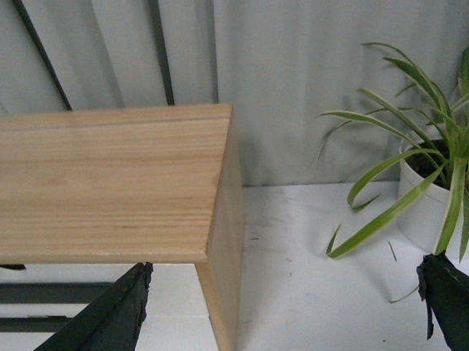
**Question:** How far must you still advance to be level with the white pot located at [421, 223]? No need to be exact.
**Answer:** 12 in in the pointing direction.

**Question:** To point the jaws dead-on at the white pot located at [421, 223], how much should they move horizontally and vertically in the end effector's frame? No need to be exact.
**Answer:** You'd move 9 in right and 8 in down.

